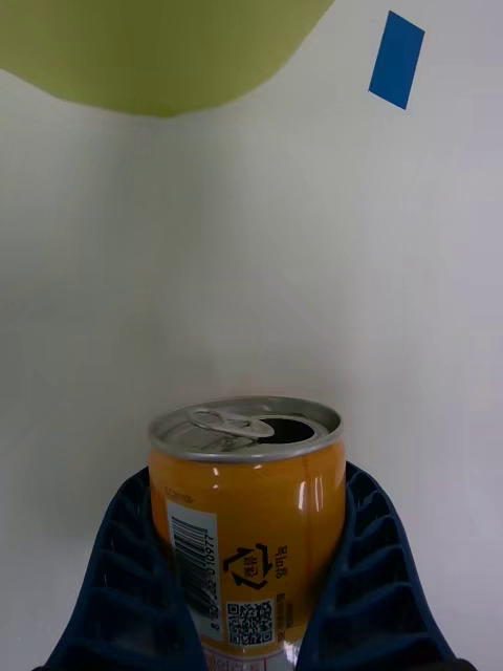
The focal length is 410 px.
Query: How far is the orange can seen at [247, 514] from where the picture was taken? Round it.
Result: approximately 9cm
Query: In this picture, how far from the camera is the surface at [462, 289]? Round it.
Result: approximately 18cm
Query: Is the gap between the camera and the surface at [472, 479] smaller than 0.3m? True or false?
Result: true
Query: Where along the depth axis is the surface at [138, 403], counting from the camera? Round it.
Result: approximately 14cm
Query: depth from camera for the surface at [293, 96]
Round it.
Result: approximately 16cm
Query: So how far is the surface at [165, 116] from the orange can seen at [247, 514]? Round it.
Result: approximately 13cm
